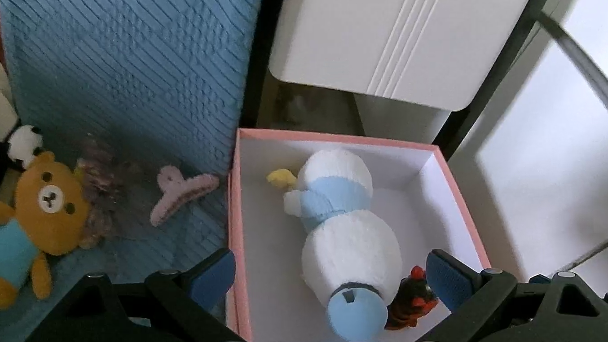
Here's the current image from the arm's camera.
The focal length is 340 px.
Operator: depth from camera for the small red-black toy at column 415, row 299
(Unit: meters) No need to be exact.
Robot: 0.40
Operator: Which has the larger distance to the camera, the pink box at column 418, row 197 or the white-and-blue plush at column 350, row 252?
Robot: pink box
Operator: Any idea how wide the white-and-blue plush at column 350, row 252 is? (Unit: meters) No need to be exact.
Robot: 0.12
